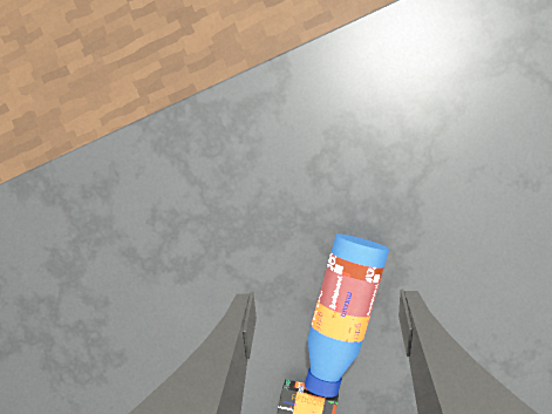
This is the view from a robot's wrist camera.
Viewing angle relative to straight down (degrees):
10°
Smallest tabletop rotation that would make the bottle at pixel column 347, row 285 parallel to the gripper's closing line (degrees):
74°
